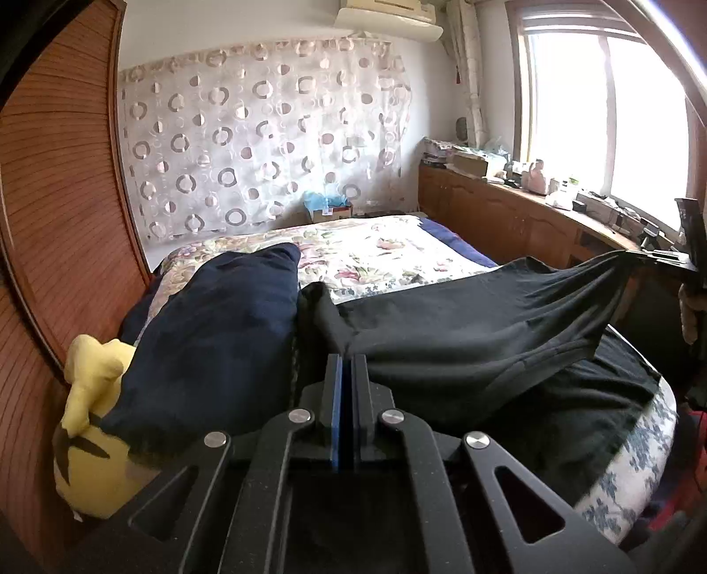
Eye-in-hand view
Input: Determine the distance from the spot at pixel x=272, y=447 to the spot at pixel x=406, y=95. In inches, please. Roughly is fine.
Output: That's roughly 94 inches.
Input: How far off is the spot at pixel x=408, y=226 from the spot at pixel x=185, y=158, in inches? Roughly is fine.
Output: Approximately 61 inches.
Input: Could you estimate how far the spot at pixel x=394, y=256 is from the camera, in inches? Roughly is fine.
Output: Maybe 44 inches.
